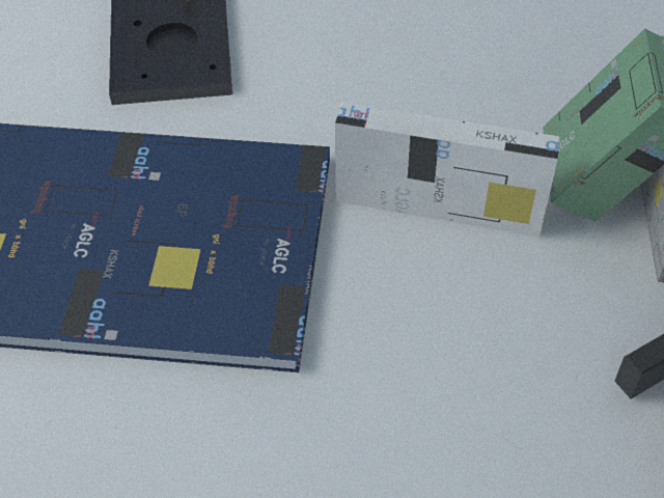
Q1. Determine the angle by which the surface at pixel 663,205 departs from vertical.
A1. 0°

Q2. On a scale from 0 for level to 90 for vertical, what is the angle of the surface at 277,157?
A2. 0°

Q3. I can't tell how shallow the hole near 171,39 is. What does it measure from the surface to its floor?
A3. 0.5 cm

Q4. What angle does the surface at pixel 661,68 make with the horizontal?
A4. 29°

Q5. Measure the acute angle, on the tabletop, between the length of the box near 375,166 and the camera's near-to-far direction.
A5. 76°

